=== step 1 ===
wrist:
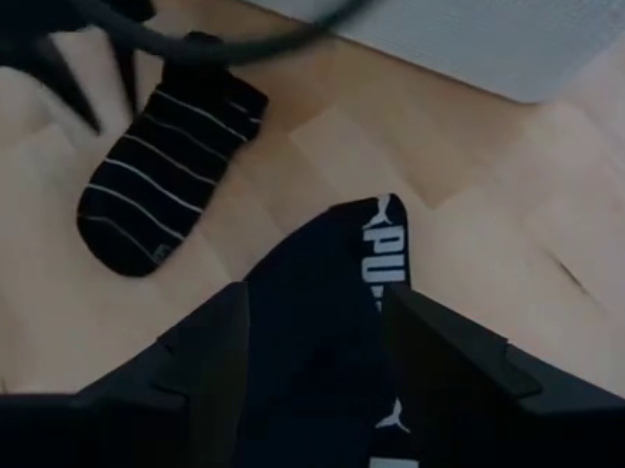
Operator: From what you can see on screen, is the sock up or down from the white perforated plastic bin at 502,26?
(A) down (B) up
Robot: (A) down
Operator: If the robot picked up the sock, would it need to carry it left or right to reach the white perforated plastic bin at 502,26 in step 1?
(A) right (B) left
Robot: (A) right
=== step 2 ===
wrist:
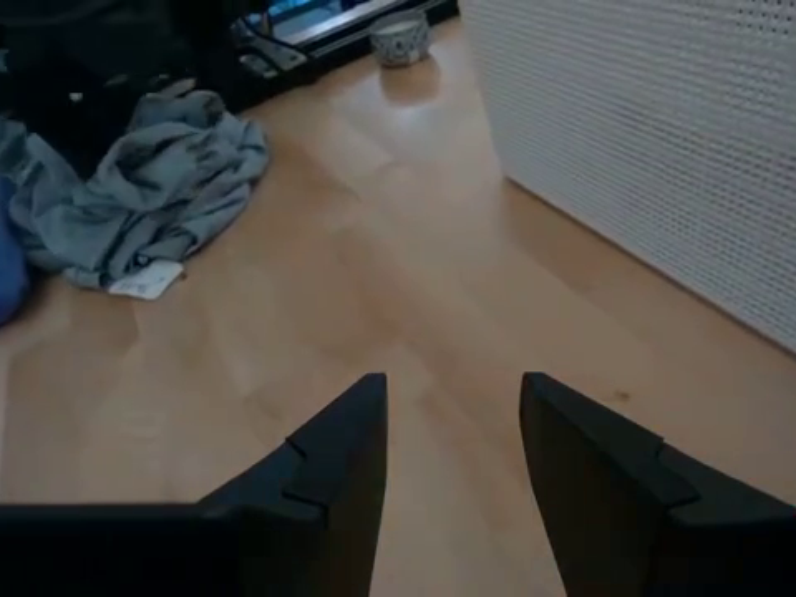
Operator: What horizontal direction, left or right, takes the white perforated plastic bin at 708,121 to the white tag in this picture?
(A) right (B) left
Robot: (B) left
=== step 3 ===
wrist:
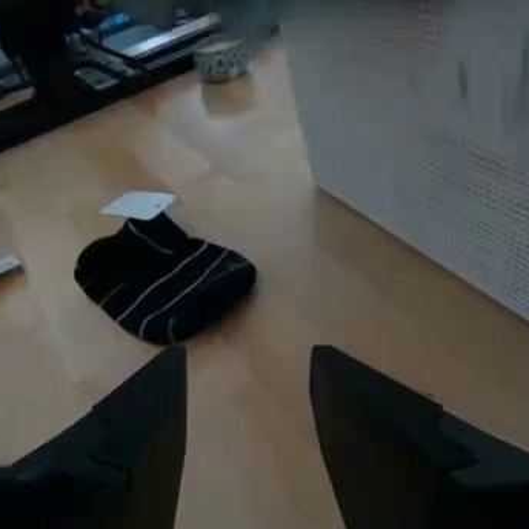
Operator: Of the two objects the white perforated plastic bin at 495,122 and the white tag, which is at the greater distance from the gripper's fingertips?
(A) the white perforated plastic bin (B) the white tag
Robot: (B) the white tag
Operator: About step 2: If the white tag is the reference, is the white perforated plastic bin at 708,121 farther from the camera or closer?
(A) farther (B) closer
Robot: (B) closer
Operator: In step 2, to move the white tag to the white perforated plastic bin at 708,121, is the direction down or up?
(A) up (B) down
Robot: (A) up
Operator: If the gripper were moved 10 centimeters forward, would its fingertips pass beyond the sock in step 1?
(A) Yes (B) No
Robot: (B) No
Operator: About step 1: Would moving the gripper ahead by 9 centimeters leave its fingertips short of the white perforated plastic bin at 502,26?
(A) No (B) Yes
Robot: (B) Yes
